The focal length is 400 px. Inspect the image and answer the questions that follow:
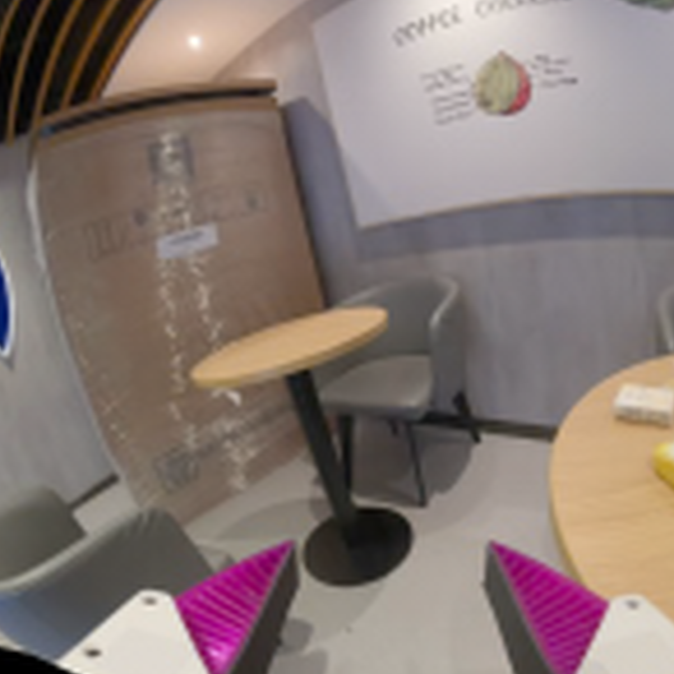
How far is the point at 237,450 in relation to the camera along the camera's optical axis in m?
1.89

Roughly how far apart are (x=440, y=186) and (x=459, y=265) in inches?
13.45

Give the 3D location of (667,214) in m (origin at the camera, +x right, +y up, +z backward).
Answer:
(1.069, 0.479, -0.969)

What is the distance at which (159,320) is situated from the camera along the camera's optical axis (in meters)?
1.61

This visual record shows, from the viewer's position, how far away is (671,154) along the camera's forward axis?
85.8 cm

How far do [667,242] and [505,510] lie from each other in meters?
1.15

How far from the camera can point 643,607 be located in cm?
6.6

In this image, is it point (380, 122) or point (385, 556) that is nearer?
point (385, 556)

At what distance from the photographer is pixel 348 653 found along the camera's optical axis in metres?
0.89

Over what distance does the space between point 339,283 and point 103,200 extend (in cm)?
127.9

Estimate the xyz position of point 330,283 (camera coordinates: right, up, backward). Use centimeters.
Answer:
(-4.2, 29.2, -219.7)

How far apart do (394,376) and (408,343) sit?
0.25 meters

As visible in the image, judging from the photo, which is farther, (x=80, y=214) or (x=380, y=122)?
(x=380, y=122)

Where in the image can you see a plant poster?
(611, 66)

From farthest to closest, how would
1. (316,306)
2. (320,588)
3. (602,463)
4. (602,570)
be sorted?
(316,306)
(320,588)
(602,463)
(602,570)

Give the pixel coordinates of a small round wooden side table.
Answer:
(293, 348)

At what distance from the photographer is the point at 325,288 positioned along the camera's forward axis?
2224 mm

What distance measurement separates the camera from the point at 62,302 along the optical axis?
1324 mm

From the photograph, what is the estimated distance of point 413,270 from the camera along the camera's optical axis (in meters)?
1.80
